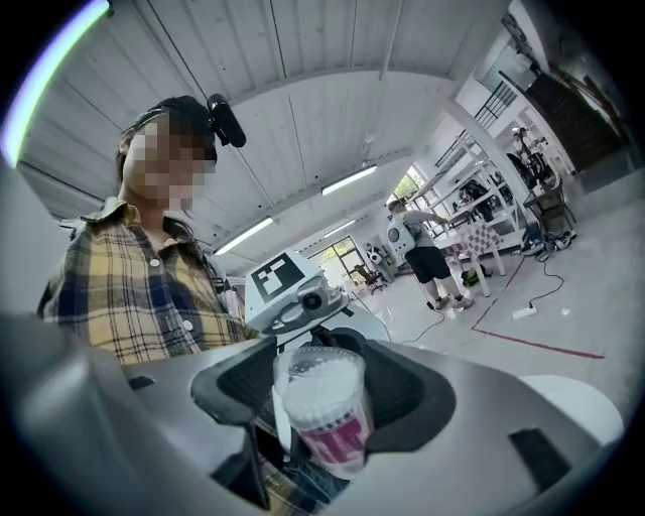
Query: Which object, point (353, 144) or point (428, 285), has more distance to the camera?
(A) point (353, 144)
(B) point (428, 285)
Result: A
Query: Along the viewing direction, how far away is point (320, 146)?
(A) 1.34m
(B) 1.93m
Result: B
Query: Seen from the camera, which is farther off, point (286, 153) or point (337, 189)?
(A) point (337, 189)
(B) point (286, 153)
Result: A
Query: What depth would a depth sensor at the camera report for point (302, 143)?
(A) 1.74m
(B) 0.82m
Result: A
